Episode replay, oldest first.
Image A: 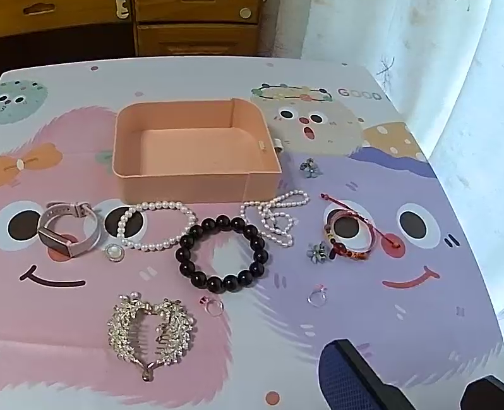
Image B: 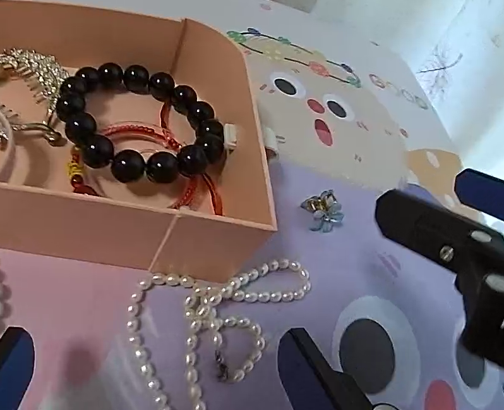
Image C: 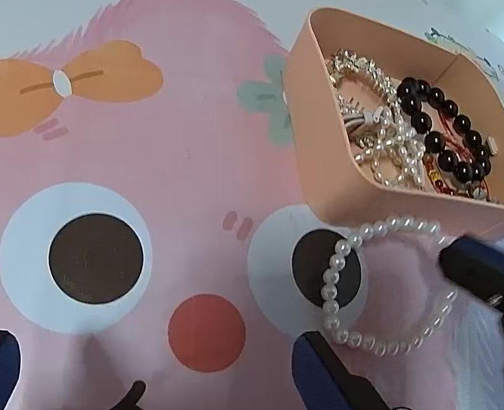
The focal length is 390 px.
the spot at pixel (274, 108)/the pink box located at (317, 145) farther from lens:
the spot at pixel (274, 108)
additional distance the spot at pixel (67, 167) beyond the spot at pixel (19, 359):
73 mm
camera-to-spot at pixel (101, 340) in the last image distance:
143 mm
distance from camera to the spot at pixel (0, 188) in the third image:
153 mm
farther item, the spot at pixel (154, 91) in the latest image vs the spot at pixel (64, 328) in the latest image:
the spot at pixel (154, 91) in the latest image
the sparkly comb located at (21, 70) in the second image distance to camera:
176 mm
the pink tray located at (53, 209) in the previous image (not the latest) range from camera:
117 mm
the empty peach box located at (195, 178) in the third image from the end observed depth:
395 mm
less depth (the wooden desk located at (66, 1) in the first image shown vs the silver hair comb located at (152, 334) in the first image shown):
the silver hair comb
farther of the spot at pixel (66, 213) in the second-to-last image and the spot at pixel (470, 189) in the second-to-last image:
the spot at pixel (470, 189) in the second-to-last image
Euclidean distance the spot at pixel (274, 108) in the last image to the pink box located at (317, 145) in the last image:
46 mm
